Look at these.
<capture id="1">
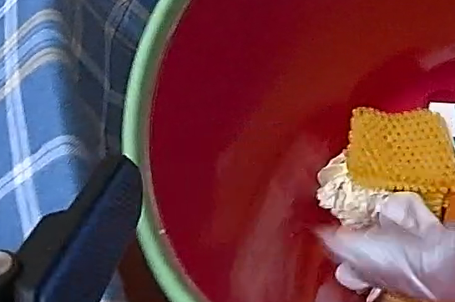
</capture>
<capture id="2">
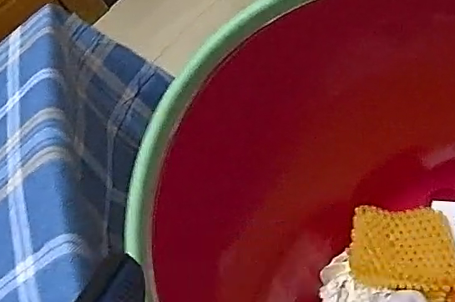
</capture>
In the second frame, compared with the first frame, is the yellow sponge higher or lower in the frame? lower
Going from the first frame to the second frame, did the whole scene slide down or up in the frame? down
